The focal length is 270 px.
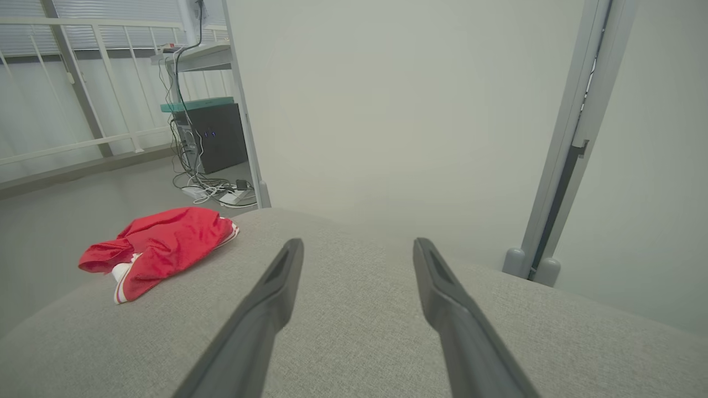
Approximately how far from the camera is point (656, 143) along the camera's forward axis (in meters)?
0.432

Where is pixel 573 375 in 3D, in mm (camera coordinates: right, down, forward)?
(200, 140, 237)

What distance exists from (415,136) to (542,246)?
398 mm

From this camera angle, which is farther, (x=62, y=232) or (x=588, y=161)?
(x=62, y=232)

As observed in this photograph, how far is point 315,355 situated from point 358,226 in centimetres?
67.5

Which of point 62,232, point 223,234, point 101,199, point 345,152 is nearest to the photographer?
point 223,234

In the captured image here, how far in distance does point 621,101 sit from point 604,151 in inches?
3.42

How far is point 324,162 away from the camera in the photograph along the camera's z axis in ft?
3.004

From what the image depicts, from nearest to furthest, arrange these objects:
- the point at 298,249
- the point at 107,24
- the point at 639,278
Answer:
the point at 298,249, the point at 639,278, the point at 107,24

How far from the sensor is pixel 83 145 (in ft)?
7.624

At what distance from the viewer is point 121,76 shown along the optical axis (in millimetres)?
2399

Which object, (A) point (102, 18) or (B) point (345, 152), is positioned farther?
(A) point (102, 18)

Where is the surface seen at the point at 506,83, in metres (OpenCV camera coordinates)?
(0.306, -0.272, 0.533)

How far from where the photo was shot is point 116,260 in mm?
473

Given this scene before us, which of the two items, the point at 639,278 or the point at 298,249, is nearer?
the point at 298,249

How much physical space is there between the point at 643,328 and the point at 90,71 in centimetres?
349.8

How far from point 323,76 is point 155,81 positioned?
2.776 metres

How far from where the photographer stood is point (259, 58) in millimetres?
898

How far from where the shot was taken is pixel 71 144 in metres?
2.294

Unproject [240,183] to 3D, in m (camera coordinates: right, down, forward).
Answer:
(-0.713, -0.237, 1.747)

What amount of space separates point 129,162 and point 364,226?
281.7 cm

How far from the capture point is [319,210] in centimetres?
102.6

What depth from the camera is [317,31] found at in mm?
736
